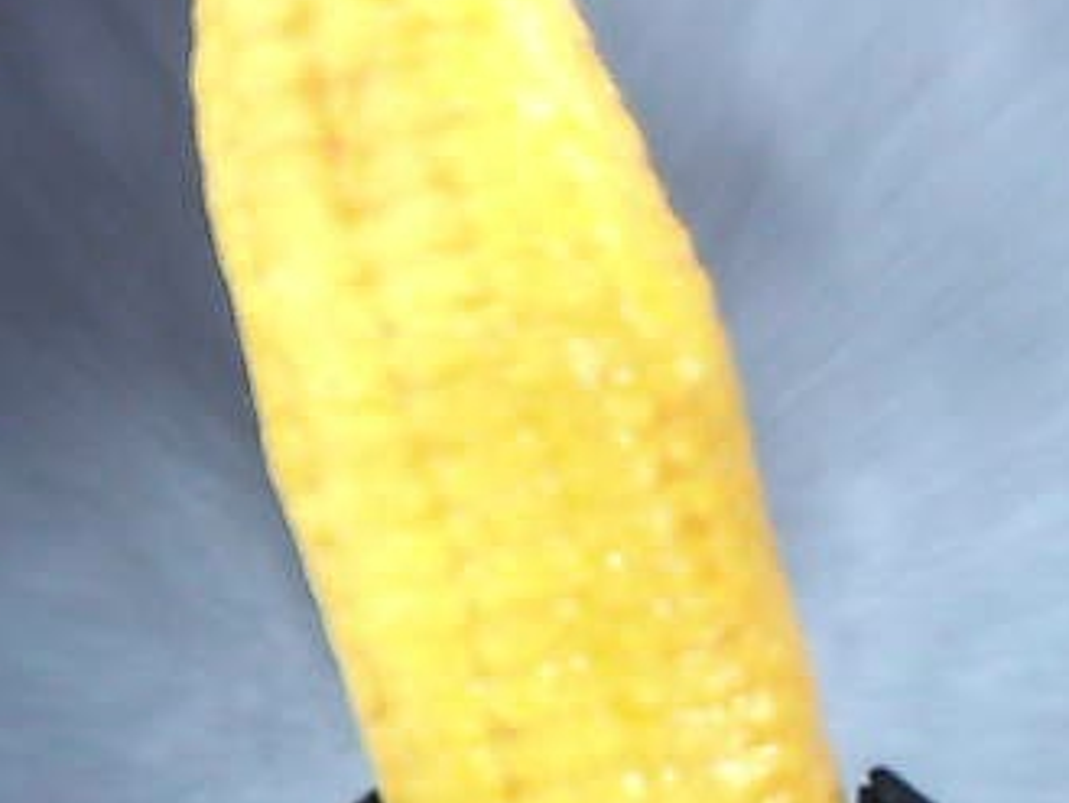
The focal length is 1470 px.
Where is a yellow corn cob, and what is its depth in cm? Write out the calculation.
Location: (485, 355)
Endpoints: (326, 618), (764, 508)
Span in the image = sqrt((764 - 326)**2 + (618 - 508)**2) = 452 px
True span ~ 3.8 cm
Distance from the camera = focal length * true span / span in the image = 1470 * 3.8 / 452 = 12.4 cm
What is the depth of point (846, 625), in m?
0.204
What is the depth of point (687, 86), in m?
0.192
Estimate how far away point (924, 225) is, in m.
0.198
